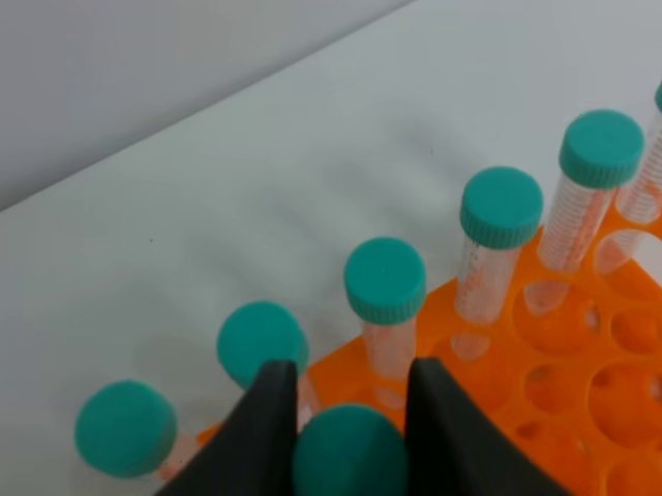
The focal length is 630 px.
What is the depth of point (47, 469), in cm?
26.9
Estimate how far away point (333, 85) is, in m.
0.38
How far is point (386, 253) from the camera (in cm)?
16.7
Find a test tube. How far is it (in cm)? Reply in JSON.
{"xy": [348, 455], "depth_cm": 10.7}
